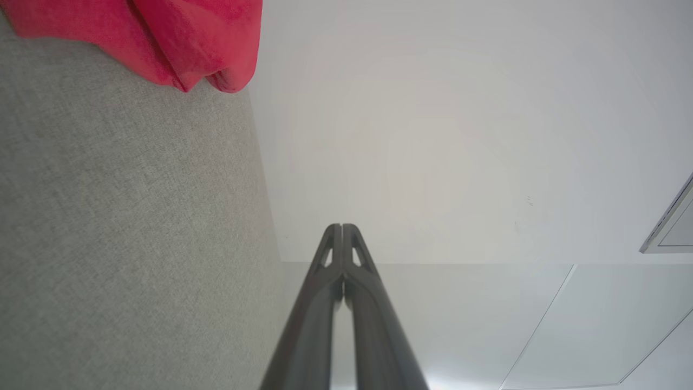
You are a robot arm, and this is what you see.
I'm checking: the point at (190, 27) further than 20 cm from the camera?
no
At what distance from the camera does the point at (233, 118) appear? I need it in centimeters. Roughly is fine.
about 30 cm
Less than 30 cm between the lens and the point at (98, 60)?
yes
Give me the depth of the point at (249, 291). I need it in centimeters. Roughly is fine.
about 33 cm
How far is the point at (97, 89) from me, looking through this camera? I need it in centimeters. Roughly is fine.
about 13 cm
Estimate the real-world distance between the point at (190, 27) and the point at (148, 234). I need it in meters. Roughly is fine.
about 0.13 m
